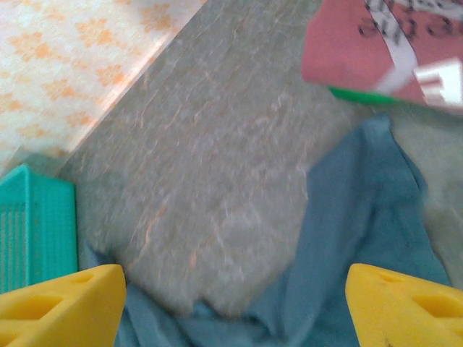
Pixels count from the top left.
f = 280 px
the blue cloth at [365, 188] sideways correction:
4.7in right
the blue cloth offset from the fingertips along pointing direction:
6.1in
